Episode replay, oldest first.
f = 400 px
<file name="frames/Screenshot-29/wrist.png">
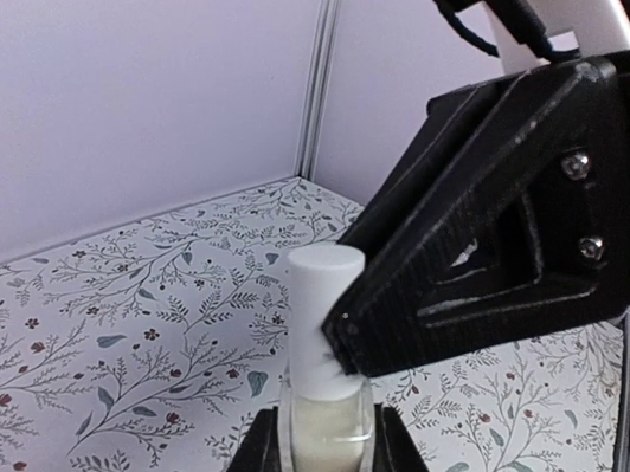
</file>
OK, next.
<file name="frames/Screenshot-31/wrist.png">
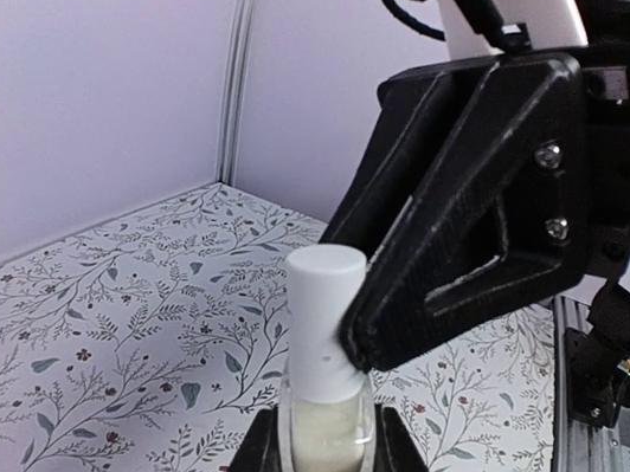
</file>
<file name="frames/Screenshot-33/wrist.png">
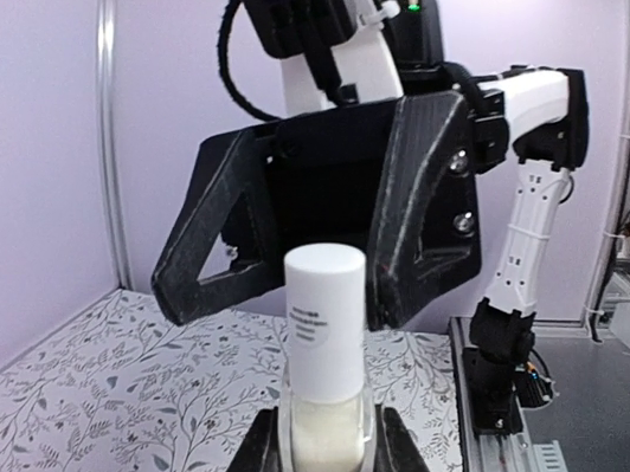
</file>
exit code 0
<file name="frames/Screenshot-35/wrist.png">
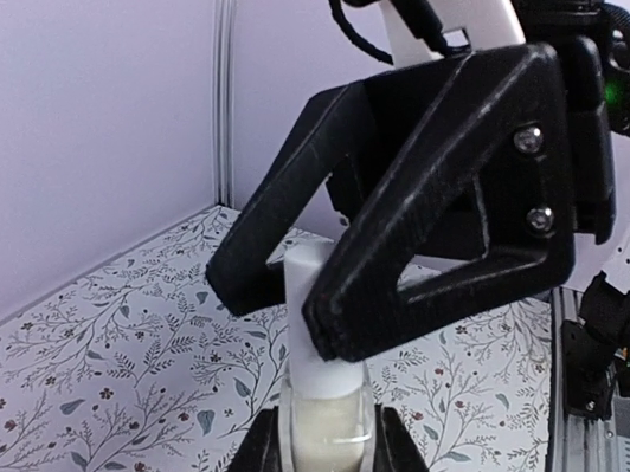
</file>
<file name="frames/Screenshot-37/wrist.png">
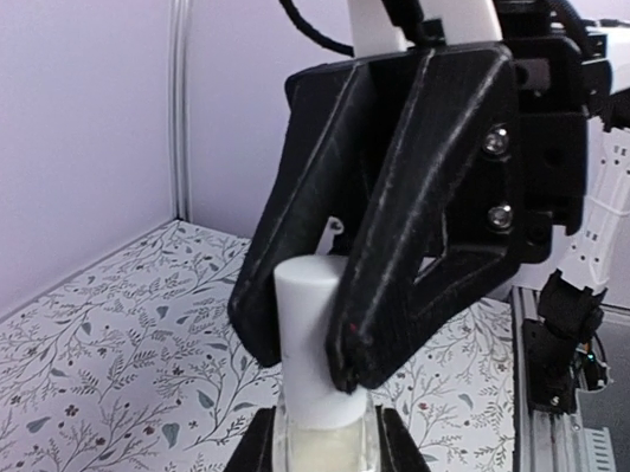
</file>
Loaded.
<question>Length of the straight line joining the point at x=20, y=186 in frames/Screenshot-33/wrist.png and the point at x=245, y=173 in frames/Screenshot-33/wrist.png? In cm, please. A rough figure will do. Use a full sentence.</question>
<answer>The distance from the point at x=20, y=186 in frames/Screenshot-33/wrist.png to the point at x=245, y=173 in frames/Screenshot-33/wrist.png is 66 cm.</answer>
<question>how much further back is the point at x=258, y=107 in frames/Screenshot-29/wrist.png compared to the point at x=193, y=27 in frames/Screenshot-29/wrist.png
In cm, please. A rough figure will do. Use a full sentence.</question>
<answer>The offset in depth of the point at x=258, y=107 in frames/Screenshot-29/wrist.png relative to the point at x=193, y=27 in frames/Screenshot-29/wrist.png is 18 cm.</answer>
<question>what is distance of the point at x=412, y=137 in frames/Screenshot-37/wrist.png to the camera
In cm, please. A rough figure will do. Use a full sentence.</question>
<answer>From the lens, the point at x=412, y=137 in frames/Screenshot-37/wrist.png is about 8 cm away.</answer>
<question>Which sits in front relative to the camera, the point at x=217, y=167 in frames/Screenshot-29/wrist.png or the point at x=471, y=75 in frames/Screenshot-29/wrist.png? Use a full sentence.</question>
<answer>In the depth comparison of the point at x=217, y=167 in frames/Screenshot-29/wrist.png and the point at x=471, y=75 in frames/Screenshot-29/wrist.png, the closer one is the point at x=471, y=75 in frames/Screenshot-29/wrist.png.</answer>
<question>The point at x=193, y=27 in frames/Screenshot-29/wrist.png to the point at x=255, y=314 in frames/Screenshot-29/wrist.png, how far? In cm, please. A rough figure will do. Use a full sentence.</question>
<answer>The estimated distance from the point at x=255, y=314 in frames/Screenshot-29/wrist.png to the point at x=193, y=27 in frames/Screenshot-29/wrist.png is 44 cm.</answer>
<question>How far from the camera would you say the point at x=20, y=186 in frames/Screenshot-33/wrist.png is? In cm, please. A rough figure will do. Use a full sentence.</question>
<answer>Along the camera's viewing axis, the point at x=20, y=186 in frames/Screenshot-33/wrist.png is 58 cm out.</answer>
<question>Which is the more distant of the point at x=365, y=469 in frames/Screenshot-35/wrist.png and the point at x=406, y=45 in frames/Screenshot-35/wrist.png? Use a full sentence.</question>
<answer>Comparing how far the point at x=365, y=469 in frames/Screenshot-35/wrist.png and the point at x=406, y=45 in frames/Screenshot-35/wrist.png are from the camera, the farther is the point at x=406, y=45 in frames/Screenshot-35/wrist.png.</answer>
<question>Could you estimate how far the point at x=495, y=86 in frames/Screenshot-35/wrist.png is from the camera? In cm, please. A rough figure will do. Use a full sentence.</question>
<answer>Along the camera's viewing axis, the point at x=495, y=86 in frames/Screenshot-35/wrist.png is 8 cm out.</answer>
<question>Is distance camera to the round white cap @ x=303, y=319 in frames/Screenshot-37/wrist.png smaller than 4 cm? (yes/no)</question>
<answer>No</answer>
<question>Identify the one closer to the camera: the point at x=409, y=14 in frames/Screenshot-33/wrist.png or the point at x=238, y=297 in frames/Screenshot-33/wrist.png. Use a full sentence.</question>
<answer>Comparing the point at x=409, y=14 in frames/Screenshot-33/wrist.png with the point at x=238, y=297 in frames/Screenshot-33/wrist.png, the nearer to the camera is the point at x=238, y=297 in frames/Screenshot-33/wrist.png.</answer>
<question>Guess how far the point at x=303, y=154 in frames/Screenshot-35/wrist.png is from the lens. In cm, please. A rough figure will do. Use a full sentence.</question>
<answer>The z-distance from the camera to the point at x=303, y=154 in frames/Screenshot-35/wrist.png is 11 cm.</answer>
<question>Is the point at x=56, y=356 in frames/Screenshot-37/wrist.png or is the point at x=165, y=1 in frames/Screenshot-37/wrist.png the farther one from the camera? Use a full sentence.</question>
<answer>Between the point at x=56, y=356 in frames/Screenshot-37/wrist.png and the point at x=165, y=1 in frames/Screenshot-37/wrist.png, the more distant from the lens is the point at x=165, y=1 in frames/Screenshot-37/wrist.png.</answer>
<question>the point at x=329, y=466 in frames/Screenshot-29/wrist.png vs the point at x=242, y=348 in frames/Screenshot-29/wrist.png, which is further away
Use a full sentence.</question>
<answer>Of the pair the point at x=329, y=466 in frames/Screenshot-29/wrist.png and the point at x=242, y=348 in frames/Screenshot-29/wrist.png, the one farther out is the point at x=242, y=348 in frames/Screenshot-29/wrist.png.</answer>
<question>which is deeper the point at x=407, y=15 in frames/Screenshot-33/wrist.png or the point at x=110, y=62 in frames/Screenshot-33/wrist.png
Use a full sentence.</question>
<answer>Of the pair the point at x=407, y=15 in frames/Screenshot-33/wrist.png and the point at x=110, y=62 in frames/Screenshot-33/wrist.png, the one farther out is the point at x=110, y=62 in frames/Screenshot-33/wrist.png.</answer>
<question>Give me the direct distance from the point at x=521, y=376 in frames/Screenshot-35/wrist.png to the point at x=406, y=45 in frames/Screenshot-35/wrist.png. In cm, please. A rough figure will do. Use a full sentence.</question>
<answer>The real-world distance between the point at x=521, y=376 in frames/Screenshot-35/wrist.png and the point at x=406, y=45 in frames/Screenshot-35/wrist.png is approximately 48 cm.</answer>
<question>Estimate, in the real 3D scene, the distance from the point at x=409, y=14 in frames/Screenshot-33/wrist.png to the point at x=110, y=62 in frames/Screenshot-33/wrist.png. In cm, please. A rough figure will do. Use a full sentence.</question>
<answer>Going straight from the point at x=409, y=14 in frames/Screenshot-33/wrist.png to the point at x=110, y=62 in frames/Screenshot-33/wrist.png covers 78 cm.</answer>
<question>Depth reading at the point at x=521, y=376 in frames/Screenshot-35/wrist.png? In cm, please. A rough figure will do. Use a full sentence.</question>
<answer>Judging by eye, the point at x=521, y=376 in frames/Screenshot-35/wrist.png is 46 cm from the camera.</answer>
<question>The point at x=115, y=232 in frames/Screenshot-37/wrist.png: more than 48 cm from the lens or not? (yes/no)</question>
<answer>Yes</answer>
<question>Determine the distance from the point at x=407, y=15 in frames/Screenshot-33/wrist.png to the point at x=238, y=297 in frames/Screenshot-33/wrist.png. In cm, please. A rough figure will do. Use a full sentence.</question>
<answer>The point at x=407, y=15 in frames/Screenshot-33/wrist.png and the point at x=238, y=297 in frames/Screenshot-33/wrist.png sit about 17 cm from each other.</answer>
